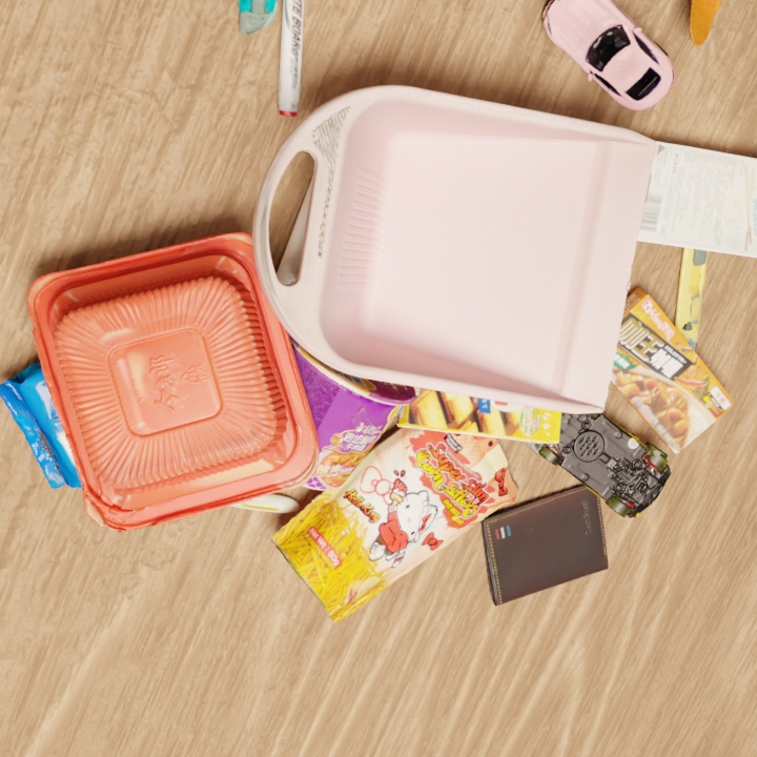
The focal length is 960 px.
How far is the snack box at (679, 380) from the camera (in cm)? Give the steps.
Edges: (628, 294), (724, 413)
Physical size ≈ 14.1 cm
Size in pixels = √((724 - 628)² + (413 - 294)²) = 153 px
Depth = focal length · physical size / size in pixels = 960 · 14.1 / 153 = 88.5 cm
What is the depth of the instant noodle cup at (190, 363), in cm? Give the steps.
Edges: (141, 253), (207, 510)
Physical size ≈ 17.8 cm
Size in pixels = √((207 - 141)² + (510 - 253)²) = 265 px
Depth = focal length · physical size / size in pixels = 960 · 17.8 / 265 = 64.5 cm
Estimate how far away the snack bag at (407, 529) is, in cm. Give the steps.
Edges: (299, 576), (497, 440)
Physical size ≈ 20.6 cm
Size in pixels = √((497 - 299)² + (576 - 440)²) = 240 px
Depth = focal length · physical size / size in pixels = 960 · 20.6 / 240 = 82.4 cm
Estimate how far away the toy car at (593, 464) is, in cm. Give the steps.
Edges: (561, 420), (659, 494)
Physical size ≈ 11.3 cm
Size in pixels = √((659 - 561)² + (494 - 420)²) = 123 px
Depth = focal length · physical size / size in pixels = 960 · 11.3 / 123 = 88.2 cm
